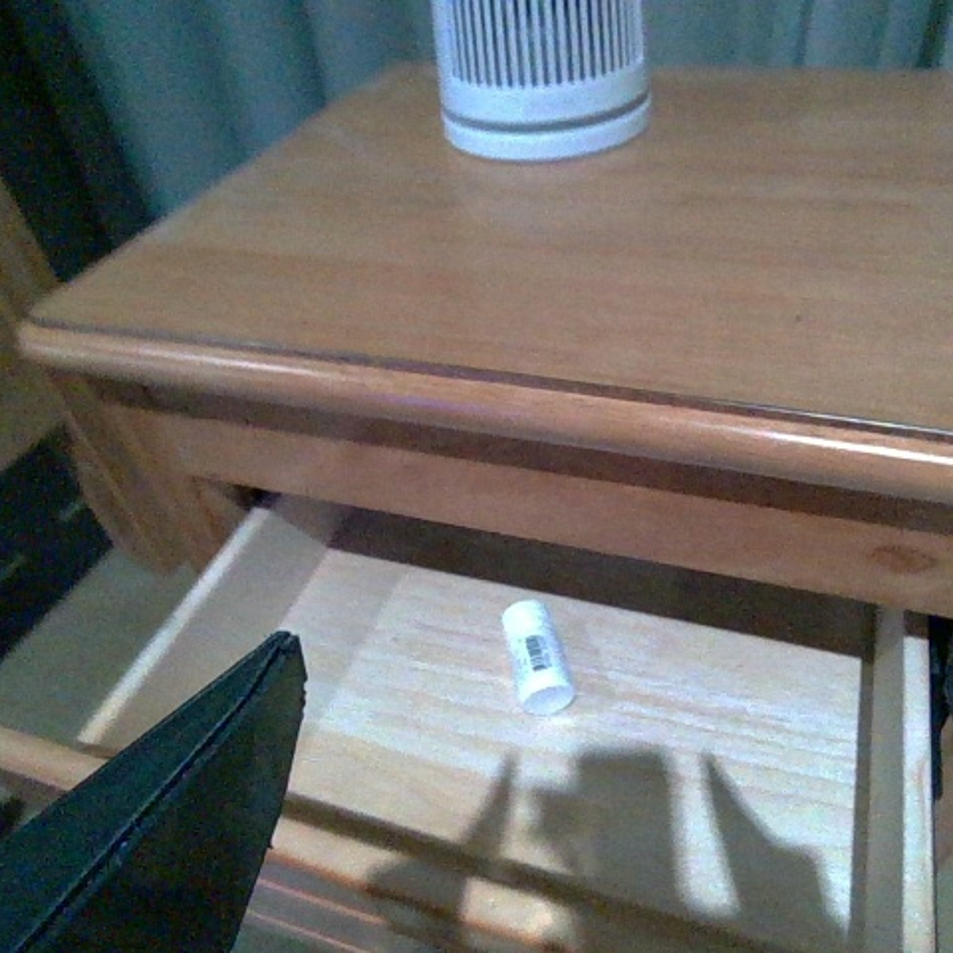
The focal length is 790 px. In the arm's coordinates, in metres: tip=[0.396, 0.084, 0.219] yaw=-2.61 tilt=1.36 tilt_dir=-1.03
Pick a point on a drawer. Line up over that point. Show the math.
Drawer: pixel (755, 715)
Where the gripper would land: (607, 884)
Error right in the picture ≈ 0.086 m
Error up in the picture ≈ 0.163 m
Picture right, in the arm's axes = (cos(yaw), sin(yaw)) = (cos(-2.61), sin(-2.61)) = (-0.862, -0.507)
Picture up, in the arm's axes = (-sin(yaw), cos(yaw)) = (0.507, -0.862)
Move = error right × picture right + error up × picture up = 0.086 × (-0.862, -0.507) + 0.163 × (0.507, -0.862) = (0.009, -0.184) m
Goal = tip + move = (0.396, 0.084) + (0.009, -0.184) = (0.405, -0.100) m
Length of the move = √(0.009² + (-0.184)²) = 0.184 m
Lined up to begin with (within 0.02 m)? 0.184 ≥ 0.02, so no
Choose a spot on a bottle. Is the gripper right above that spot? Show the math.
Bottle: pixel (539, 654)
Where the gripper would land: (607, 884)
Error right in the picture ≈ -0.024 m
Error up in the picture ≈ 0.187 m
Picture right, in the arm's axes = (cos(yaw), sin(yaw)) = (cos(-2.61), sin(-2.61)) = (-0.862, -0.507)
Picture up, in the arm's axes = (-sin(yaw), cos(yaw)) = (0.507, -0.862)
Move = error right × picture right + error up × picture up = -0.024 × (-0.862, -0.507) + 0.187 × (0.507, -0.862) = (0.115, -0.149) m
Goal = tip + move = (0.396, 0.084) + (0.115, -0.149) = (0.511, -0.065) m
Length of the move = √(0.115² + (-0.149)²) = 0.188 m
Lined up (within 0.02 m)? 0.188 ≥ 0.02, so no
